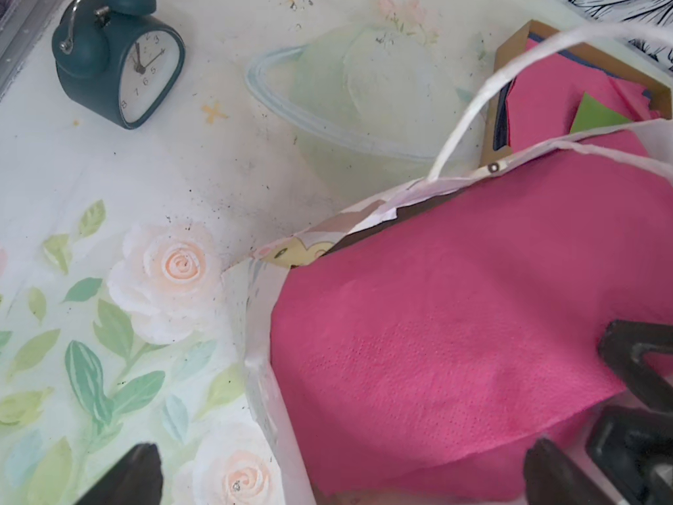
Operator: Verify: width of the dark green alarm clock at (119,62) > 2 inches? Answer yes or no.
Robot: Yes
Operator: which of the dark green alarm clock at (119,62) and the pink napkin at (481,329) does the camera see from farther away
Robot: The dark green alarm clock
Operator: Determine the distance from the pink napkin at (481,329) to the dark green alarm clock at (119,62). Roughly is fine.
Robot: 11 inches
